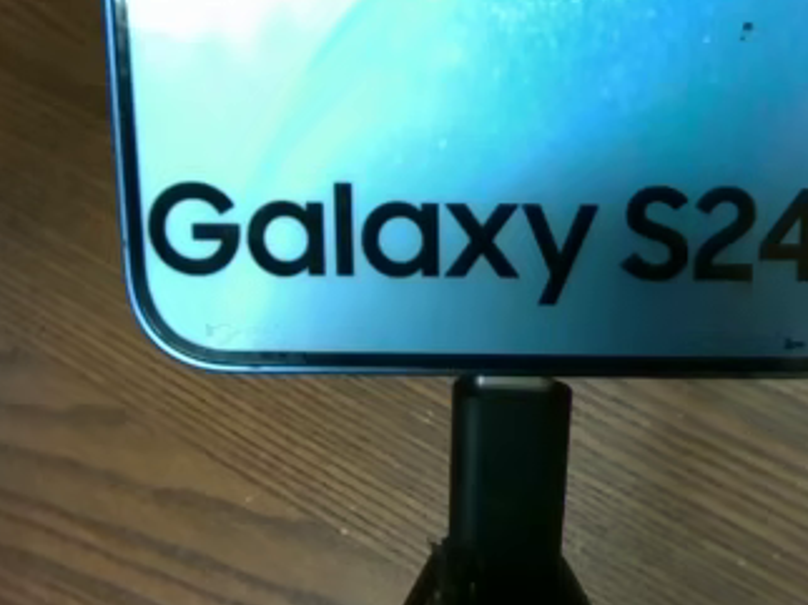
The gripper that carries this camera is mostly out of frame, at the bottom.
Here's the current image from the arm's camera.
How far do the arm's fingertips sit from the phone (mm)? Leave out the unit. 58
